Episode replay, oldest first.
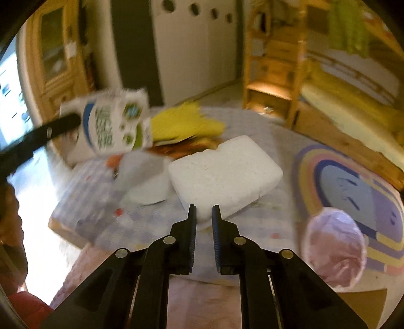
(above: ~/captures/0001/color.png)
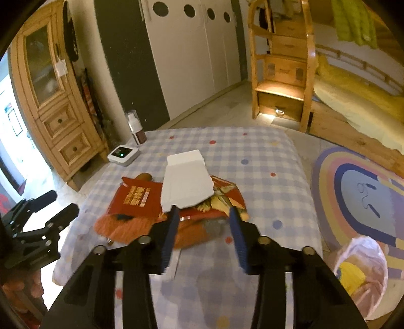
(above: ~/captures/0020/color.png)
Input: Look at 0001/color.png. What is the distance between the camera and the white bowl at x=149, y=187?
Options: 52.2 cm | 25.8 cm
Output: 25.8 cm
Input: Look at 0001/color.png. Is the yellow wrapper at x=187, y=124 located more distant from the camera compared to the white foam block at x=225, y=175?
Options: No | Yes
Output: Yes
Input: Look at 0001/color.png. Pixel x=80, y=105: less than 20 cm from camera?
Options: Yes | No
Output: Yes
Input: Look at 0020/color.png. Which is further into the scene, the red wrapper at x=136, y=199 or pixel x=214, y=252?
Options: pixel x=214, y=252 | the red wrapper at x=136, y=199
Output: the red wrapper at x=136, y=199
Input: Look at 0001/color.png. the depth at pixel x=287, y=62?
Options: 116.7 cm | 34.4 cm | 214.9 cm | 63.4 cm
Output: 116.7 cm
